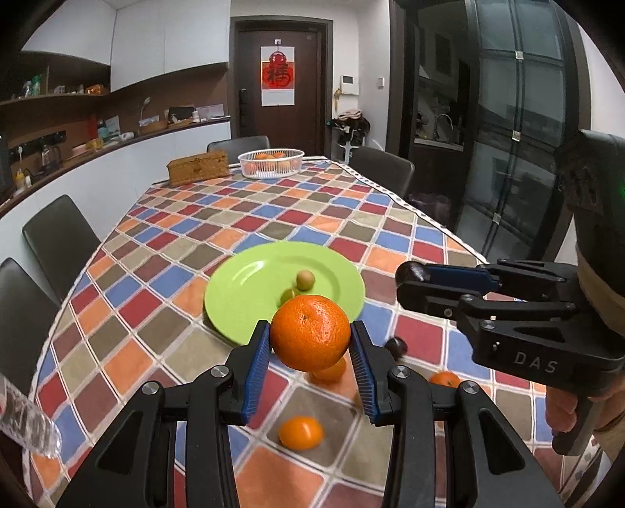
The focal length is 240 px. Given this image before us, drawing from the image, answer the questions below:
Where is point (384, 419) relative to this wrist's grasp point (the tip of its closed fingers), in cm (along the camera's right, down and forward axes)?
(2.5, 1.7, -6.5)

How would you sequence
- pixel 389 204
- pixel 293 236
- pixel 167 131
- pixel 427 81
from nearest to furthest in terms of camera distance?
1. pixel 293 236
2. pixel 389 204
3. pixel 167 131
4. pixel 427 81

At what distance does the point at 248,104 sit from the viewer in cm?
189.6

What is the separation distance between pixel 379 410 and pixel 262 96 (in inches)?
99.81

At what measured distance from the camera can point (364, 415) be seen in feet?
0.650

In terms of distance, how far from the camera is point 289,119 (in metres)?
2.111

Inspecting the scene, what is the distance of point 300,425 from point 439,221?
2447 mm

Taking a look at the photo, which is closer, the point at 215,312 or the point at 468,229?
the point at 215,312

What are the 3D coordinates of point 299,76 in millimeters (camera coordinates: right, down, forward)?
(-102, -1896, 1859)

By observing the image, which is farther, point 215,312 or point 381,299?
point 381,299

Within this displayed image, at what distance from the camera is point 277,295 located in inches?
13.07

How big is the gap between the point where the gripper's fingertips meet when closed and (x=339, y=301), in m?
0.187

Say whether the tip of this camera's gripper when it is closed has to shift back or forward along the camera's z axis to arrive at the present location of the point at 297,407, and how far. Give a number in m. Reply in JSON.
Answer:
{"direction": "forward", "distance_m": 0.077}

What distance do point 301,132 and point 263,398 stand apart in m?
2.526

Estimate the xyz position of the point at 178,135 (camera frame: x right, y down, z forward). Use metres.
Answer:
(-1.039, -1.029, 1.493)

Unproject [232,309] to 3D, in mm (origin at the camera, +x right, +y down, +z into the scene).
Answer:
(-102, 57, 300)

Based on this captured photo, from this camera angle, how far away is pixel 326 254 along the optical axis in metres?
0.389

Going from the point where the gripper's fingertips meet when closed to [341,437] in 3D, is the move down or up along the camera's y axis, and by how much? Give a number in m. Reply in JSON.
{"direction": "down", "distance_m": 0.125}

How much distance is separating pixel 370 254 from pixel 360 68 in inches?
93.11

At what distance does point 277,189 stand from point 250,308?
504 mm

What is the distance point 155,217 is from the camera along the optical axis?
58.5cm

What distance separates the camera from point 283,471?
0.498 feet

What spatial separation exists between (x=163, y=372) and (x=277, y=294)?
0.187m

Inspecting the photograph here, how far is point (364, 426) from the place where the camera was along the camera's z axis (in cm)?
18.8

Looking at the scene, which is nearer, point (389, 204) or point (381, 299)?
point (381, 299)

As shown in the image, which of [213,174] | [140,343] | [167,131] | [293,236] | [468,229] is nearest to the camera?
[140,343]

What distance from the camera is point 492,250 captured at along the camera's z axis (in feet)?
3.737
